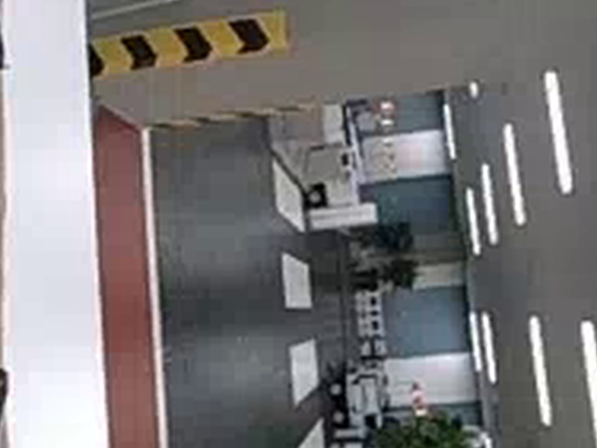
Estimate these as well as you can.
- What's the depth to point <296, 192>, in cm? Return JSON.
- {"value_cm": 838.7}
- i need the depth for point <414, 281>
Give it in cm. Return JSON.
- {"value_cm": 1044.6}
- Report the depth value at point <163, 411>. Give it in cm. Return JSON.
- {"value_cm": 318.7}
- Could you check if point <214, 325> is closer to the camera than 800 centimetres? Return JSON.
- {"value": true}
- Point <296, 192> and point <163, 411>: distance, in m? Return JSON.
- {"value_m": 5.383}
